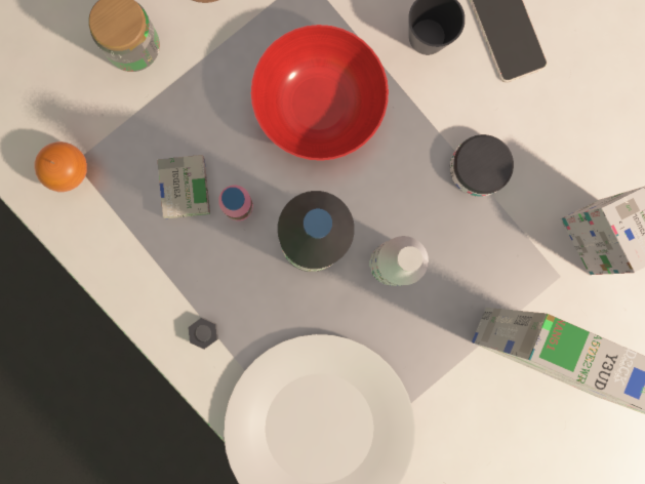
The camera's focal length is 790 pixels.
The bottle @ (315, 230) — depth (millimetres)? Leave out the unit. Answer: 815
More than 800 mm between the camera and the spot at (74, 442)? Answer: Yes
I need the actual distance from the jar @ (124, 33) to the bottle @ (315, 230), not the on-screen one. In millimetres, please. Leave out the unit. Answer: 420
Looking at this photo, what's the depth of the jar @ (124, 33) (millimetres)? Leave out the unit. Answer: 1025
Distance, the spot at (301, 472) to the plate @ (319, 417) (millimetres)? Leave out the unit. Answer: 79
What's the depth of the plate @ (319, 417) in this frame (millimetres)? Leave out the unit. Answer: 1108
Taking depth into account, what's the distance between the spot at (74, 442) and the spot at (130, 66) (millimetres)? Leave out the unit. Answer: 1089
